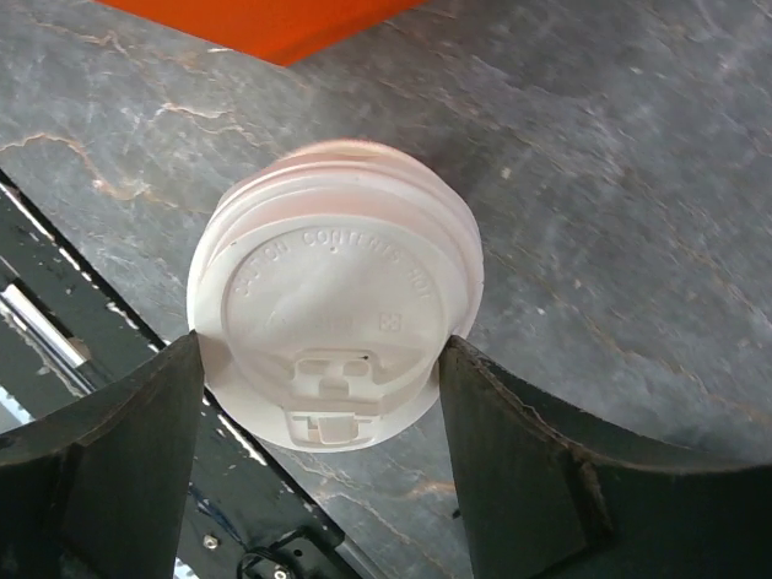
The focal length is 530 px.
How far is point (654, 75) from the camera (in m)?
0.25
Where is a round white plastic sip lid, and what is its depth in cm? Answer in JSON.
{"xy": [335, 285], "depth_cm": 13.6}
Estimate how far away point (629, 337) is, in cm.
29.3
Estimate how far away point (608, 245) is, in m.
0.28
